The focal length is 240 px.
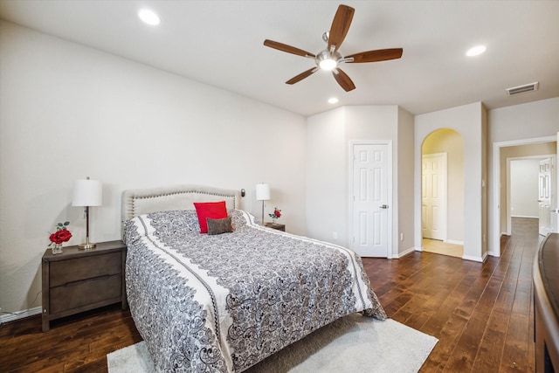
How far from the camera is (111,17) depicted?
2232 mm

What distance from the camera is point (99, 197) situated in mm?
2455

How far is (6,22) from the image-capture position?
230 cm

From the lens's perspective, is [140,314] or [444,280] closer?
[140,314]

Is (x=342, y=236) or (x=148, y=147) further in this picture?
(x=342, y=236)

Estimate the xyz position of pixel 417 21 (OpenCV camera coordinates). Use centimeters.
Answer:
(127, -151, 221)

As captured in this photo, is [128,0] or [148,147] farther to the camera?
[148,147]

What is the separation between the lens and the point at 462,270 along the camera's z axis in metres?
3.70

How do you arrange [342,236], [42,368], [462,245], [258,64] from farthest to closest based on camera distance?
[462,245], [342,236], [258,64], [42,368]

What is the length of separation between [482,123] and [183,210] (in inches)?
201

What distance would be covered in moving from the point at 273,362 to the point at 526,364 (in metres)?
1.82

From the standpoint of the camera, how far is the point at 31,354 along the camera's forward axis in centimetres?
186

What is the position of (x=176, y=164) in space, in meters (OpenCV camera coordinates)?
(-1.40, -0.30, 3.30)

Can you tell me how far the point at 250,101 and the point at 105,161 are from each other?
7.69ft

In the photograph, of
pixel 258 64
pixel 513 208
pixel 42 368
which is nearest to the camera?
pixel 42 368

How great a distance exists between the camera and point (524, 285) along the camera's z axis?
123 inches

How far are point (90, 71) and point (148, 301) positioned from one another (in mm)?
2599

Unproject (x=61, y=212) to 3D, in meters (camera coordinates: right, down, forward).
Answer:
(-2.27, 0.27, 2.51)

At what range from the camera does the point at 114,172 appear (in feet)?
9.27

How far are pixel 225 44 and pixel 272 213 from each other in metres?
2.76

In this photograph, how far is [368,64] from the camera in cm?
296

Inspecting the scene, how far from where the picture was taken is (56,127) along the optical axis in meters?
2.49

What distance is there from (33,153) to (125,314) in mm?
1846
